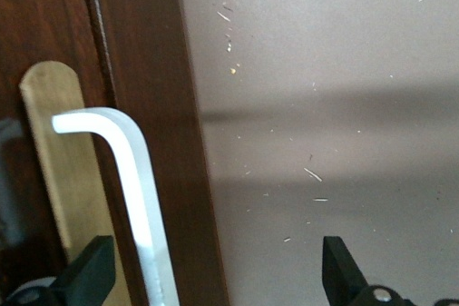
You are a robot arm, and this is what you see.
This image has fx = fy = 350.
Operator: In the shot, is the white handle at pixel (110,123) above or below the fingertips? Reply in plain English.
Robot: In the shot, the white handle at pixel (110,123) is above the fingertips.
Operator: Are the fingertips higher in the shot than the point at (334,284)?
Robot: Yes.
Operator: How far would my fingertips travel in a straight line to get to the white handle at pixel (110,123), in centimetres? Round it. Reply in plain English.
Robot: Straight-line range from the fingertips to the white handle at pixel (110,123): 8 cm.
